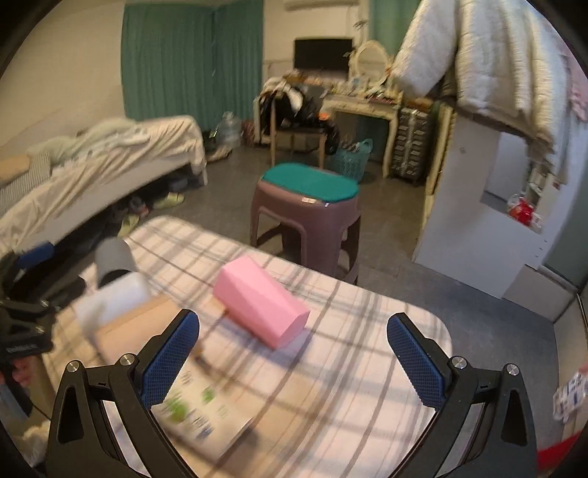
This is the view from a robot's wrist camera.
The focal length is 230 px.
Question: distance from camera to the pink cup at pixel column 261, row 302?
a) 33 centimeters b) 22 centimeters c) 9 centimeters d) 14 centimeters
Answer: b) 22 centimeters

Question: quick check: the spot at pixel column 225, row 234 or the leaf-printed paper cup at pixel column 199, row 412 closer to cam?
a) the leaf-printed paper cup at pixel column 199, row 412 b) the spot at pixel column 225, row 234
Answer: a) the leaf-printed paper cup at pixel column 199, row 412

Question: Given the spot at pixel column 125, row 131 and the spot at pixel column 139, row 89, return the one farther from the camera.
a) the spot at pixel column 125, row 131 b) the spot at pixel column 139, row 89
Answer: b) the spot at pixel column 139, row 89

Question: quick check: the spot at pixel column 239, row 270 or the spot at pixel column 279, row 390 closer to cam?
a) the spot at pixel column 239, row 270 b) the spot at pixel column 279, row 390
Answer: b) the spot at pixel column 279, row 390

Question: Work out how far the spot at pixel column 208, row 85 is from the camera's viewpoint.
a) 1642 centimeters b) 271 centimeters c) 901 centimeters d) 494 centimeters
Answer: b) 271 centimeters

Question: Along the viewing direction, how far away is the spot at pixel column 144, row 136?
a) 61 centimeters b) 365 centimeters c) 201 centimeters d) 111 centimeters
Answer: d) 111 centimeters

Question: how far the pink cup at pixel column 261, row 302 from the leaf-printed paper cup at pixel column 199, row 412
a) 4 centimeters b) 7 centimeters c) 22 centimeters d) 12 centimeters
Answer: d) 12 centimeters

